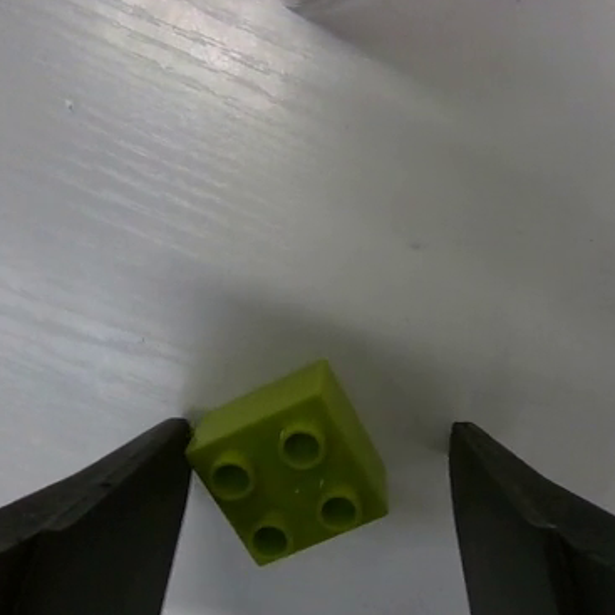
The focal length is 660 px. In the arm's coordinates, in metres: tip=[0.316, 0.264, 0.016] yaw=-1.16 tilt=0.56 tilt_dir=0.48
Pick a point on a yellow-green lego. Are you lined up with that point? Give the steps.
Yellow-green lego: at (285, 456)
Going straight down, the gripper lands at: (317, 436)
Gap right in the picture ~ -0.004 m
Gap up in the picture ~ 0.009 m, ignoring height (the point only appears below the landing spot because of the viewpoint)
Picture right, in the arm's axes = (cos(yaw), sin(yaw)) = (cos(-1.16), sin(-1.16)) = (0.399, -0.917)
Picture up, in the arm's axes = (-sin(yaw), cos(yaw)) = (0.917, 0.399)
Move = gap right * picture right + gap up * picture up = -0.004 * (0.399, -0.917) + 0.009 * (0.917, 0.399) = (0.007, 0.007) m
Goal = tip + move = (0.316, 0.264) + (0.007, 0.007) = (0.323, 0.271) m
Length of the move = sqrt(0.007**2 + 0.007**2) = 0.010 m
Lined up (within 0.02 m)? 0.010 < 0.02, so yes
